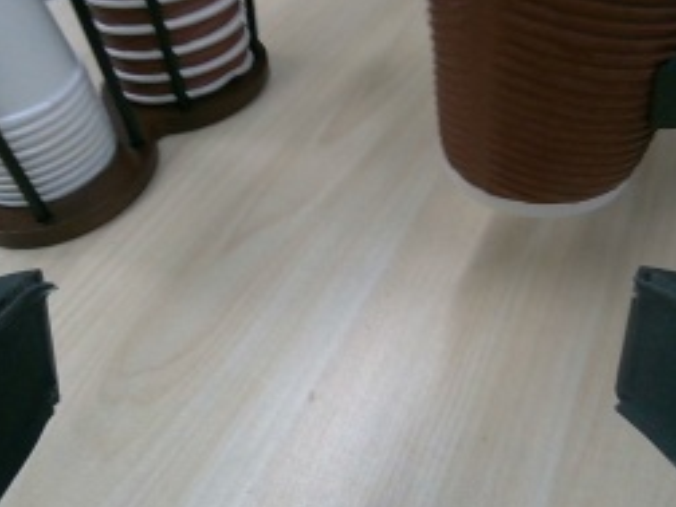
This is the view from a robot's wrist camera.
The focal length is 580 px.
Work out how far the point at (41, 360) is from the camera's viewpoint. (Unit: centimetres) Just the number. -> 8.1
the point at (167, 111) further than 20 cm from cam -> yes
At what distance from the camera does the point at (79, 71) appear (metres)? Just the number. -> 0.267
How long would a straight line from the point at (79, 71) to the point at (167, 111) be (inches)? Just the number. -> 2.4
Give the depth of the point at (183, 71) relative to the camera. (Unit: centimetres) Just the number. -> 31.0
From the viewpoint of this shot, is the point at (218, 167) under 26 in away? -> yes
